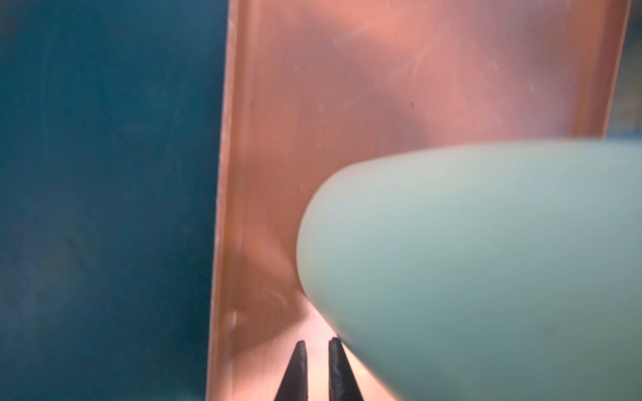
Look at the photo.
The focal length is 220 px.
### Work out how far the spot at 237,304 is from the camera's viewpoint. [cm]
Close to 9.5 centimetres.

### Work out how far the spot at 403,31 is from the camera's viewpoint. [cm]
Close to 11.0 centimetres.

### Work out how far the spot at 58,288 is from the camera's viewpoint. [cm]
Close to 7.5 centimetres.

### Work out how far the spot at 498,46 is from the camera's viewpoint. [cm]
Close to 13.5 centimetres.

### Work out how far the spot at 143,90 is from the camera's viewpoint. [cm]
Close to 7.7 centimetres.

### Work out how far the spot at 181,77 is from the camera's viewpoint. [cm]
Close to 8.0 centimetres.

